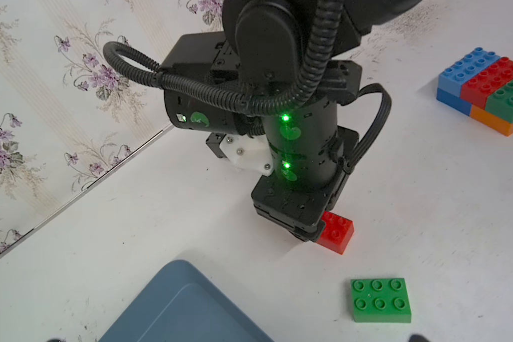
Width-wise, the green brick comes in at 49 mm.
